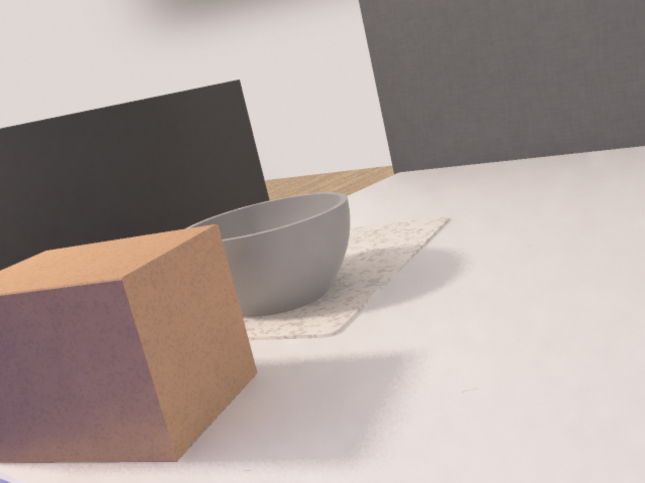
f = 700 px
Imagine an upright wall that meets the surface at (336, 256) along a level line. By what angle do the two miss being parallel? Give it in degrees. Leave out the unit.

25

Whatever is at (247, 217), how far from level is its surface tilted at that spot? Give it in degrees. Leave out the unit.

85

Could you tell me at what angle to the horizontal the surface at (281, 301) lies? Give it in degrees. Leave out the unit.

53

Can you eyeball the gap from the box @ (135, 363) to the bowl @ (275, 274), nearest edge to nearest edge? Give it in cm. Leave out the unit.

6.4

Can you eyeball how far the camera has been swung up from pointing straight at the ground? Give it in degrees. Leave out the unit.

77

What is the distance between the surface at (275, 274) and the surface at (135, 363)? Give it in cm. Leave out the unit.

17.2

